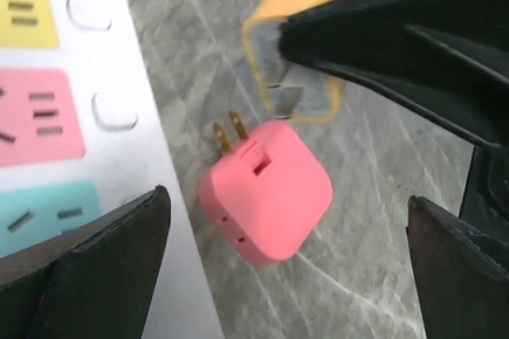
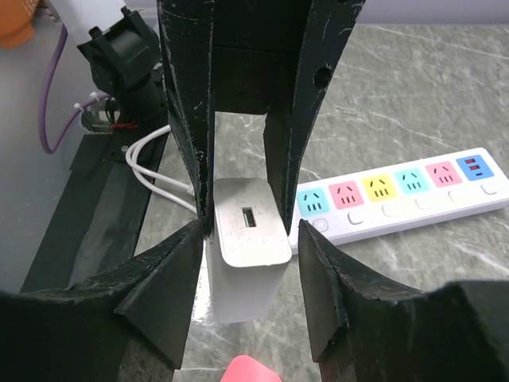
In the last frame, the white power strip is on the right.
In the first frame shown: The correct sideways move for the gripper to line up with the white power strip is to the left.
